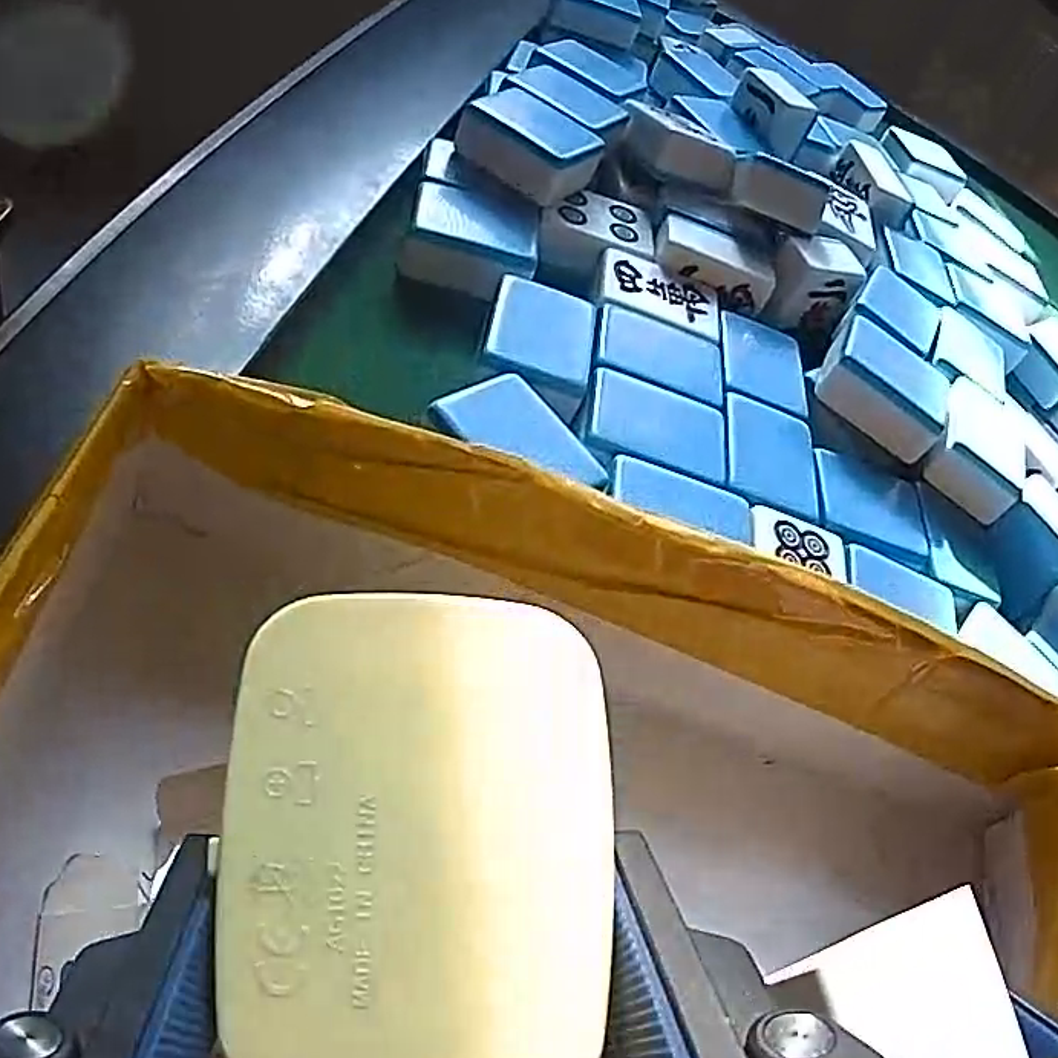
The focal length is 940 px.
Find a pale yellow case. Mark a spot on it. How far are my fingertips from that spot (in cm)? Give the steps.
Where the fingertips would meet: at (408, 860), depth ≈ 13.1 cm
Pale yellow case: at (417, 855), depth ≈ 10.4 cm
Ahead = object depth − fingertip depth = 10.4 − 13.1 = -2.7 cm
Right of the fingertips ≈ 0.1 cm
Down from the fingertips ≈ -0.8 cm
Total distance = √(ahead² + right² + down²) = √((-2.7)² + 0.1² + (-0.8)²) = 2.8 cm
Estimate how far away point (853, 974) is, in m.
0.131
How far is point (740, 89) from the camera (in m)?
0.328
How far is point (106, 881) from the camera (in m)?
0.153
